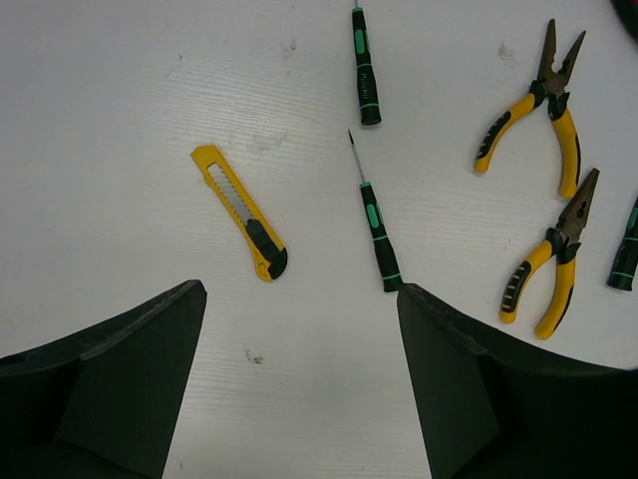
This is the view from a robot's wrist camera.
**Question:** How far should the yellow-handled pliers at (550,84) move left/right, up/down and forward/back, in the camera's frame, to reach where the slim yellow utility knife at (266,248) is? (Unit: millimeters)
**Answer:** Left: 251 mm, down: 147 mm, back: 14 mm

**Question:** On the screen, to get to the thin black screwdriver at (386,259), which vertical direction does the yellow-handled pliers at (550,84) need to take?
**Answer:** Down

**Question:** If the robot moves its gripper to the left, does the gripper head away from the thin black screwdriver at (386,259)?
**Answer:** Yep

